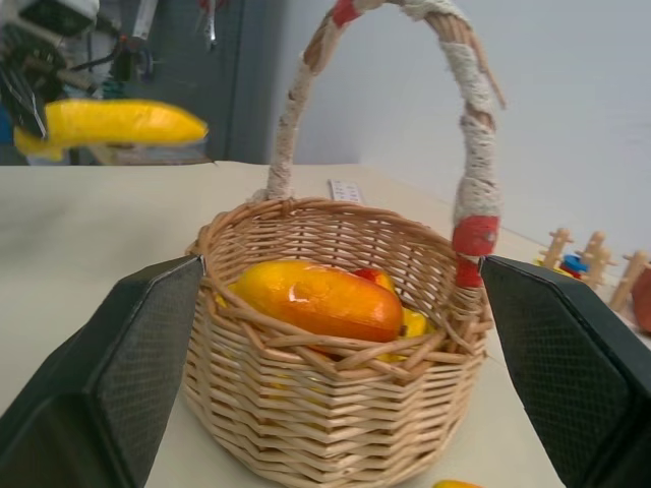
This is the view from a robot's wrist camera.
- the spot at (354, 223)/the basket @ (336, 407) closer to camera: The basket @ (336, 407)
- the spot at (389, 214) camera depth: 35.1 centimetres
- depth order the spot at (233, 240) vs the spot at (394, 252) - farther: The spot at (394, 252)
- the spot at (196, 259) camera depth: 9.6 centimetres
